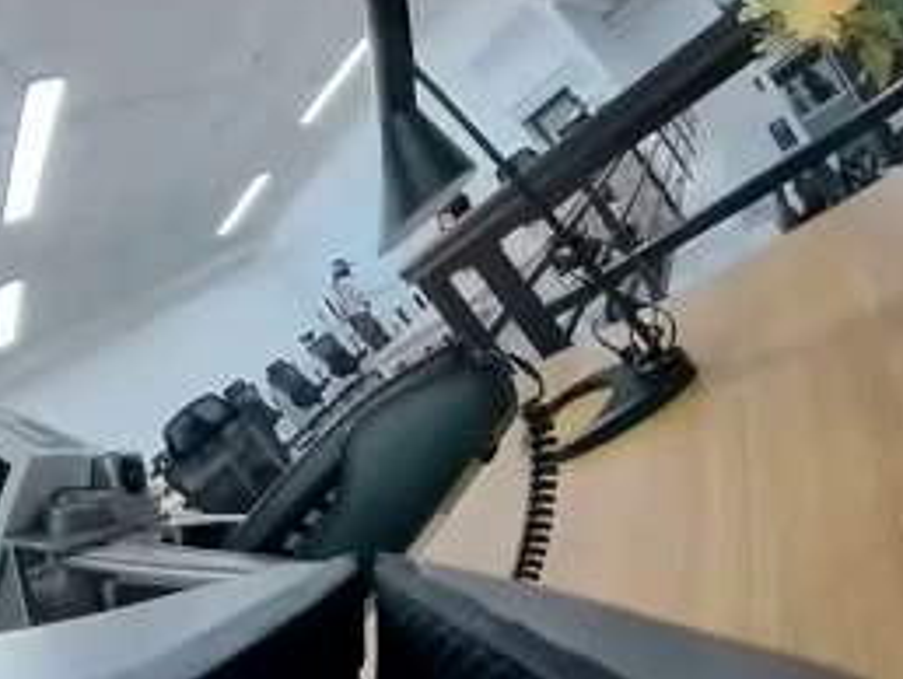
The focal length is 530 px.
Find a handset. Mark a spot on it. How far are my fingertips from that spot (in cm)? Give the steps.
Where the fingertips would meet: pixel (345, 545), depth ~ 10.7 cm
Handset: pixel (397, 446), depth ~ 18.6 cm
Forward = object depth - fingertip depth = 18.6 - 10.7 = 7.9 cm
Right of the fingertips ~ 1.4 cm
Down from the fingertips ~ 0.1 cm
Straight-line distance = sqrt(forward**2 + right**2 + down**2) = sqrt(7.9**2 + 1.4**2 + 0.1**2) = 8.0 cm
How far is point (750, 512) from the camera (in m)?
0.278
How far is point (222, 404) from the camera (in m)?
2.151
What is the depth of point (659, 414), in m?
0.455
